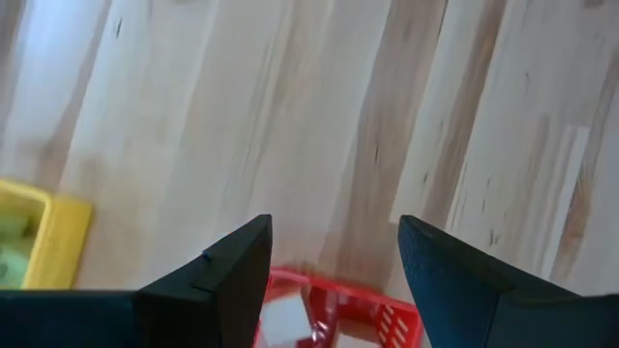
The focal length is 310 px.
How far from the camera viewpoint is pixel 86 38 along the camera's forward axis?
10.22 inches

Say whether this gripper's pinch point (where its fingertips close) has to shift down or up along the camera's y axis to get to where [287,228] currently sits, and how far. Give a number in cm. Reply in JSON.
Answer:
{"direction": "down", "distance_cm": 2.2}

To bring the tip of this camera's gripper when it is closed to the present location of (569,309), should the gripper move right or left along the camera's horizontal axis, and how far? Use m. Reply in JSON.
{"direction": "right", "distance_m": 0.028}

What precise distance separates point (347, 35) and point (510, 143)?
156 mm

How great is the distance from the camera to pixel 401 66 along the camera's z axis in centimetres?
25.1

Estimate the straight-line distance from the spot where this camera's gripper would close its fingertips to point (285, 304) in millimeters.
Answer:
115

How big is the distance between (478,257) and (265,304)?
0.16m

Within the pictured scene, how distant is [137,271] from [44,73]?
18.3 centimetres

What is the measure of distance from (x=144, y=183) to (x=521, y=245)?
0.31 metres

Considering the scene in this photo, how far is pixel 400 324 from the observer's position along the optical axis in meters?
0.21

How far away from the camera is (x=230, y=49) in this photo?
256 mm

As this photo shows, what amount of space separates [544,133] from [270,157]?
21.8cm

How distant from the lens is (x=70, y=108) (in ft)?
0.85

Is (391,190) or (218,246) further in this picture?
(391,190)

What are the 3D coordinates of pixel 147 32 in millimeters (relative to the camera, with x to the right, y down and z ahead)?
(-137, -120, 258)

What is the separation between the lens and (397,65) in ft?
0.82

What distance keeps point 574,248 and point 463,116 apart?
134mm

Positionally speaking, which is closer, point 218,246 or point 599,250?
point 218,246

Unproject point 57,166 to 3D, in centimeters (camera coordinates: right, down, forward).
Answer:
(-21.1, -0.8, 25.7)

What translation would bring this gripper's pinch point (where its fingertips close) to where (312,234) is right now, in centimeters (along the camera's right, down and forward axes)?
(-0.9, 2.7, 14.0)

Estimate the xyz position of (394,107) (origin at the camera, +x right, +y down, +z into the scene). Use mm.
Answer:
(66, -55, 250)

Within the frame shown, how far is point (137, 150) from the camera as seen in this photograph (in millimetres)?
256

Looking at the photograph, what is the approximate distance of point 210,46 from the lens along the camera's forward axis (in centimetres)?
25.6

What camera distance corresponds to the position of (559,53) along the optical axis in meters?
0.25

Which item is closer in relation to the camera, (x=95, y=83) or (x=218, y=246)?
(x=218, y=246)
